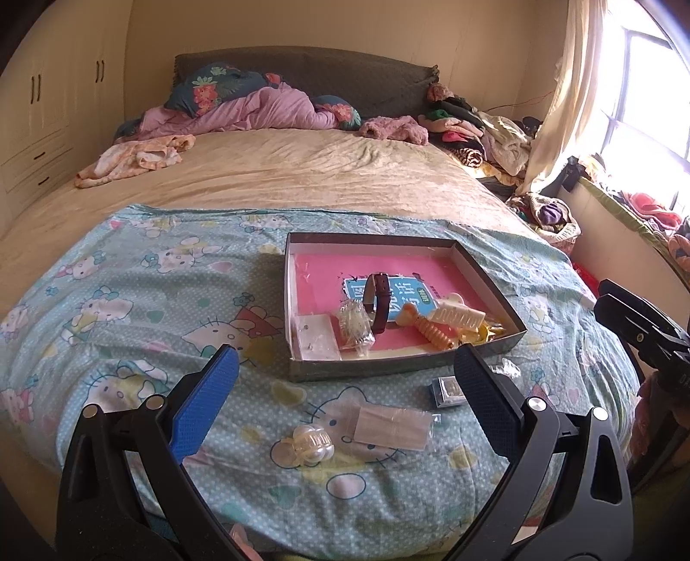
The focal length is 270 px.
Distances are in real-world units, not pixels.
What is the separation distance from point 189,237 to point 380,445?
420mm

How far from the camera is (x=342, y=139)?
119.2 centimetres

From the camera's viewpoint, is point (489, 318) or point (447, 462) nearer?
point (447, 462)

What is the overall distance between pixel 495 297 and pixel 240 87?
1.516 metres

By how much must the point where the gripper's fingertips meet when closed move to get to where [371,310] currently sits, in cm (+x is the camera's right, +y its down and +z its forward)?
(3.3, 0.9, 19.2)

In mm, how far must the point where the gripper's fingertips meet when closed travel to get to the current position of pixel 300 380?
135

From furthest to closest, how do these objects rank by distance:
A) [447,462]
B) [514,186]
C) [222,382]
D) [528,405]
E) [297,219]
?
[514,186] > [297,219] > [447,462] > [222,382] > [528,405]

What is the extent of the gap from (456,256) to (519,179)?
1650 mm

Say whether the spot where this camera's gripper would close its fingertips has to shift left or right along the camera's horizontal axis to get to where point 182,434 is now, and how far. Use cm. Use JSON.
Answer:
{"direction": "left", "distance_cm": 4.7}

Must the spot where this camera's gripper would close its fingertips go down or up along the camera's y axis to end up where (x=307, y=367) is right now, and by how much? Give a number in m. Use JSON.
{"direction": "down", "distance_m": 0.048}

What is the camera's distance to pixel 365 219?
1.738 feet

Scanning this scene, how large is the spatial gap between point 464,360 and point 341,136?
138.6 cm

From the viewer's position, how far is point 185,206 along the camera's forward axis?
490 millimetres

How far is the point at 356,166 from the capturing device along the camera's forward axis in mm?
839

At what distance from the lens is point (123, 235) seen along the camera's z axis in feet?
1.233

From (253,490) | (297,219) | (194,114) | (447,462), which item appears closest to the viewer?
(253,490)

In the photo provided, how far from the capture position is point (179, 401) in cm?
6.4

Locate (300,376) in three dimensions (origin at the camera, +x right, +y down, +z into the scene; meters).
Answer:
(-0.041, 0.095, 0.235)

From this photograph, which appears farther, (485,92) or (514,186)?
(485,92)

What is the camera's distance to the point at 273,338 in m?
0.285

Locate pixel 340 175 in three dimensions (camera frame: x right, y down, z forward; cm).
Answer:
(-1.3, -28.5, 72.3)

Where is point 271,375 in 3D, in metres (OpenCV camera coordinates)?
(-0.071, 0.097, 0.238)

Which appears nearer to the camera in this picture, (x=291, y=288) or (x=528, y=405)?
(x=528, y=405)

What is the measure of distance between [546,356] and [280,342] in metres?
0.378

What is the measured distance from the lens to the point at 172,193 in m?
0.538

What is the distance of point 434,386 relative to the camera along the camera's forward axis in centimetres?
25.2

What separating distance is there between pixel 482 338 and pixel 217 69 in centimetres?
168.5
